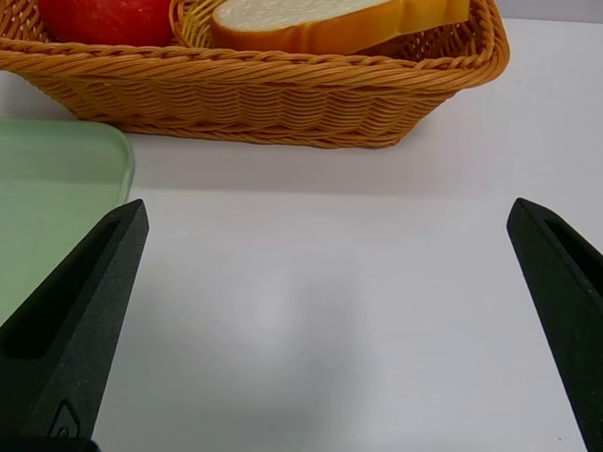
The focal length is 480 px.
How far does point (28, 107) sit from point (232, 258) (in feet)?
0.639

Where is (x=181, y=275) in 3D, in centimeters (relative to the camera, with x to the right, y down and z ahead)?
(-6.8, 2.8, 26.4)

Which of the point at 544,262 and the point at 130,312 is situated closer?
the point at 544,262

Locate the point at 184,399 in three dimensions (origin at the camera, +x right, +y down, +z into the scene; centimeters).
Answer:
(-5.6, 8.3, 22.3)

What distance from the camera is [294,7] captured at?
275 mm

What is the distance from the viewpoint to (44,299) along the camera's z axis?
0.086 metres

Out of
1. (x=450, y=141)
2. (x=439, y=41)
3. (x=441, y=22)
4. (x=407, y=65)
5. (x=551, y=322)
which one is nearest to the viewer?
(x=551, y=322)

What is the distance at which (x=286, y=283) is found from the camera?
0.267 metres

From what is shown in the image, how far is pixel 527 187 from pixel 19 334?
32.3cm

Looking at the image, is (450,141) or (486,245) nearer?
(486,245)

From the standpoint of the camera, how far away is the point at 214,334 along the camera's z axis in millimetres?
245

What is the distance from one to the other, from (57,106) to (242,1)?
0.500 ft

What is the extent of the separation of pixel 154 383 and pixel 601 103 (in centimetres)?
39.0

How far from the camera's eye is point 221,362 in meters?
0.236

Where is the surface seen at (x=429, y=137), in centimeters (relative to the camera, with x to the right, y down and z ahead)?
(9.2, -6.4, 34.9)

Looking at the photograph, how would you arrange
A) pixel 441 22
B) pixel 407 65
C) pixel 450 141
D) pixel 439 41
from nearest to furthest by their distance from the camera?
1. pixel 407 65
2. pixel 441 22
3. pixel 439 41
4. pixel 450 141

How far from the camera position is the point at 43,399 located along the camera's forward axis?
6.8 centimetres

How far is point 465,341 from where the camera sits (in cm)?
25.4

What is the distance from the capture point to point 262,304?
258 millimetres

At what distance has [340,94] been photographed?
26.3 cm

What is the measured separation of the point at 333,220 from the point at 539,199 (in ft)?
0.466

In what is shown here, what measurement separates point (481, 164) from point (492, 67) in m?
0.101

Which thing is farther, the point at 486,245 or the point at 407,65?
the point at 486,245
